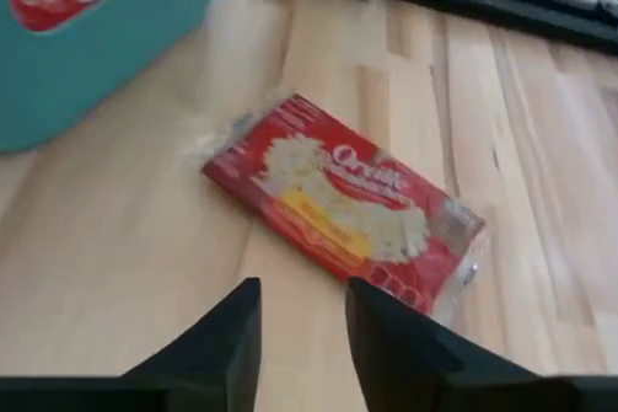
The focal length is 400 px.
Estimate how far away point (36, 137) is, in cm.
23.3
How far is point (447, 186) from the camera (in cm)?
29.1
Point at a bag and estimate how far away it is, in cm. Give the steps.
Position in the image: (347, 210)
Opposite edges: (234, 128), (465, 284)
Size in the image = sqrt((465 - 234)^2 + (284 - 128)^2) = 279 px
Actual size: about 18.2 cm
Distance from the camera = focal length * actual size / size in the image = 400 * 18.2 / 279 = 26.1 cm
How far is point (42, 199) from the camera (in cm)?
22.8
